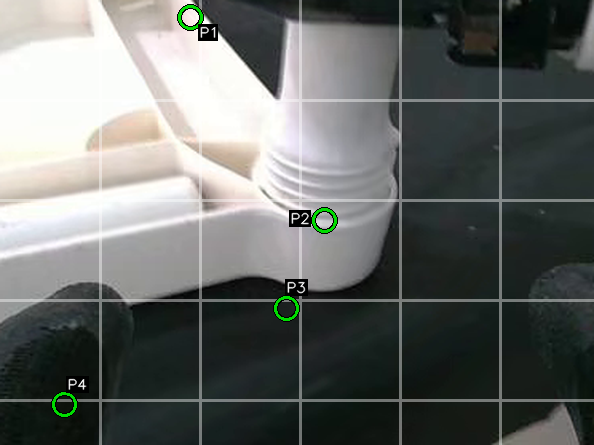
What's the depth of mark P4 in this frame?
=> roughly 73 mm
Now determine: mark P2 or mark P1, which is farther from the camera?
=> mark P1
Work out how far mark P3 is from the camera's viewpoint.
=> roughly 233 mm
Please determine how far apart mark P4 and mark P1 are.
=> roughly 332 mm
